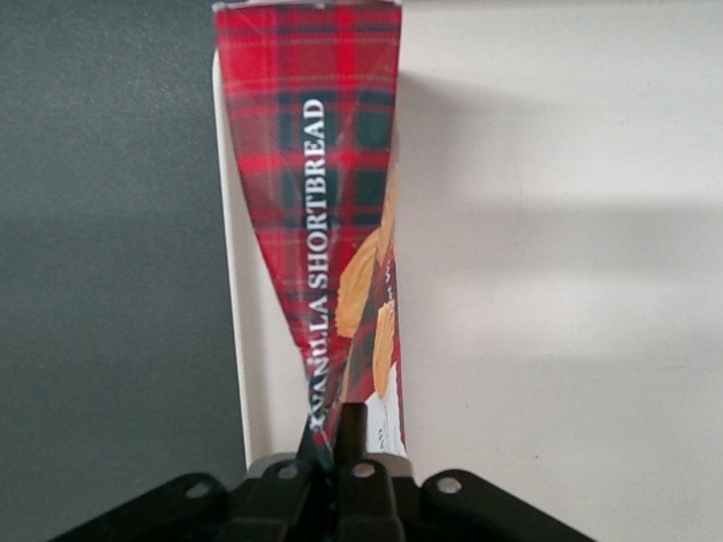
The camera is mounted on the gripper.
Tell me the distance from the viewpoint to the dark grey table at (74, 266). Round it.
24 cm
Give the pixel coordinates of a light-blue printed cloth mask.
light-blue printed cloth mask not found
